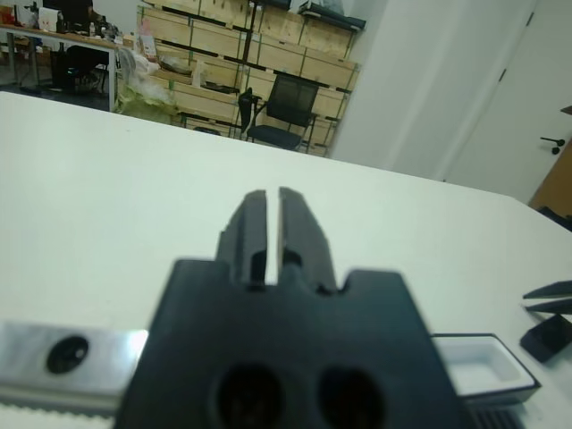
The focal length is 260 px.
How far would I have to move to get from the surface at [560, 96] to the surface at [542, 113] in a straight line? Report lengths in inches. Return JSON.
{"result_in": 6.5}
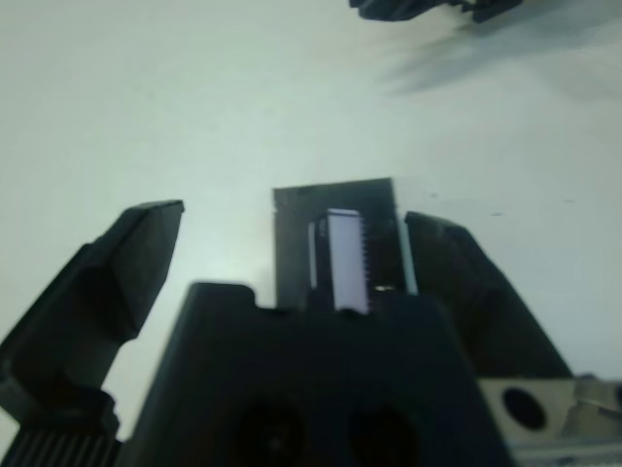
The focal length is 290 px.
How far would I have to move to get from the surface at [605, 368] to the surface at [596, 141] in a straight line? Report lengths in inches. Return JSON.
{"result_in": 4.6}
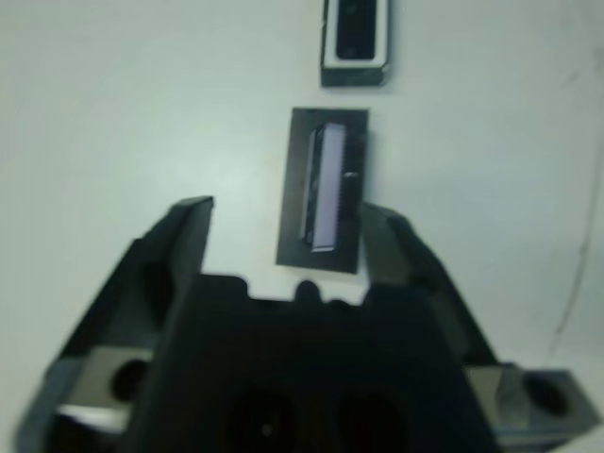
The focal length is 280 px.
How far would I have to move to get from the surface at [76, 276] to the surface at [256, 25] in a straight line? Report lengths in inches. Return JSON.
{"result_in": 10.4}
